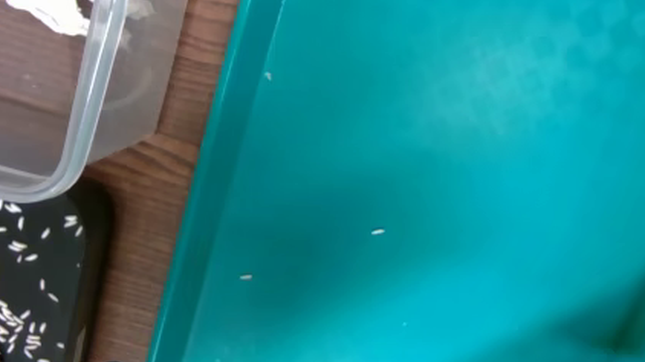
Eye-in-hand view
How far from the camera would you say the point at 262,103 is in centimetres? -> 25.4 cm.
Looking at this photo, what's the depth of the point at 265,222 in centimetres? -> 26.4 cm.
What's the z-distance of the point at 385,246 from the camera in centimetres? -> 26.2 cm.
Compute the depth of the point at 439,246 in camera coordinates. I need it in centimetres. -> 26.0 cm.
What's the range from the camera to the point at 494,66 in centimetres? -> 24.4 cm.
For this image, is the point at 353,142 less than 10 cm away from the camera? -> No.
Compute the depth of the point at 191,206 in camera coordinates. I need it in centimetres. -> 25.7 cm.
